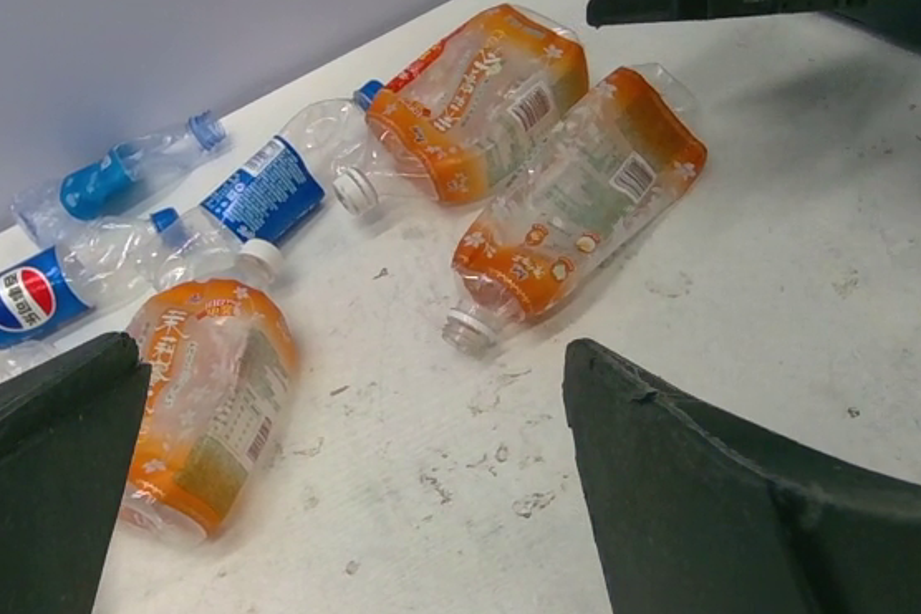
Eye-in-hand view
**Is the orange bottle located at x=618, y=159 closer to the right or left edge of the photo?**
Right.

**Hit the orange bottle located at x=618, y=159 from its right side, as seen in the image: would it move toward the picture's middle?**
Yes.

